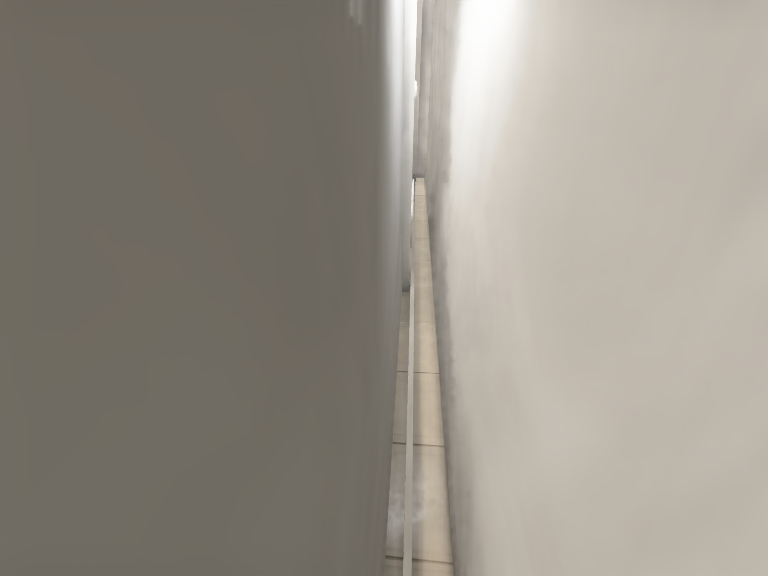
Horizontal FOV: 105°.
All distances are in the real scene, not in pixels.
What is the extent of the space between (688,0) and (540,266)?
0.670ft

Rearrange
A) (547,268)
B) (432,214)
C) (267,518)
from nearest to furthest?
(267,518) → (547,268) → (432,214)

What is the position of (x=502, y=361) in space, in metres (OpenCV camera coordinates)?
(0.171, 0.106, 0.430)

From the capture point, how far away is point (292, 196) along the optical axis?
108mm

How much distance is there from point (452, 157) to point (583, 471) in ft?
3.343

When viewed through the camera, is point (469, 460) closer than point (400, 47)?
Yes

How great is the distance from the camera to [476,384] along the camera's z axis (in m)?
0.585

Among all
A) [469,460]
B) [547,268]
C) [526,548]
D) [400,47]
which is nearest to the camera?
[547,268]

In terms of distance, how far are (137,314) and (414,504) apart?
1064 millimetres

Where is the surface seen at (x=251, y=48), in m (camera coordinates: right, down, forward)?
(-0.035, -0.063, 0.078)

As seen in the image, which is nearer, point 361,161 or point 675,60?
point 675,60

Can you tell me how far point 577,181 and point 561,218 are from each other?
0.035 meters

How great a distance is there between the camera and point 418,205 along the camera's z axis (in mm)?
2714

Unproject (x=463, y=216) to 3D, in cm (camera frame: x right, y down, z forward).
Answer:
(21.1, -19.0, 78.9)

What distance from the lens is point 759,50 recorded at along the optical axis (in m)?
0.119

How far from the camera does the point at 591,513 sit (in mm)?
217

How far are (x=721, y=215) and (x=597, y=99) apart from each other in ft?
0.472

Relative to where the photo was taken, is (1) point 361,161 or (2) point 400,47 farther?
(2) point 400,47

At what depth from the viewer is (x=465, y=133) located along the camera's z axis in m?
0.796

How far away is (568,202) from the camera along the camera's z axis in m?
0.261

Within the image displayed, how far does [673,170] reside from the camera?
0.515ft

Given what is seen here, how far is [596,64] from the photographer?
22.7 cm

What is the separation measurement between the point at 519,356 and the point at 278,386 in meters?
0.336
